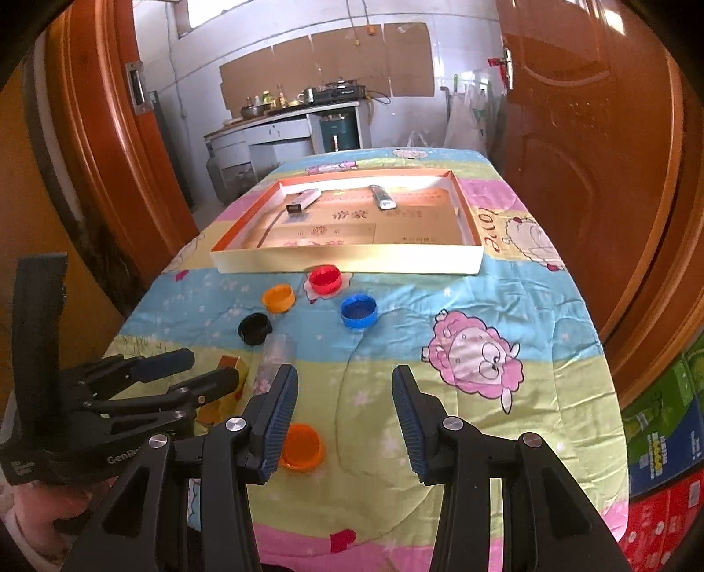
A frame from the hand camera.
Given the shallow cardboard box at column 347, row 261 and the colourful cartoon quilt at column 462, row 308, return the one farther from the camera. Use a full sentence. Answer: As for the shallow cardboard box at column 347, row 261 and the colourful cartoon quilt at column 462, row 308, the farther away is the shallow cardboard box.
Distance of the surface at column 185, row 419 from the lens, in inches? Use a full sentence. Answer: The range from the camera to the surface at column 185, row 419 is 4.1 in.
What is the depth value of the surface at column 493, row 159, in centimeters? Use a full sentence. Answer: The camera sees the surface at column 493, row 159 at a depth of 129.5 cm.
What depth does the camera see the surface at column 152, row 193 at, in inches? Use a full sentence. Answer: In this image, the depth of the surface at column 152, row 193 is roughly 12.2 in.
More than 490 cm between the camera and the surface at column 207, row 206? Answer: no
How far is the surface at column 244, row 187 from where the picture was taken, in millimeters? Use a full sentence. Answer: Seen from the camera, the surface at column 244, row 187 lies at a depth of 1987 mm.
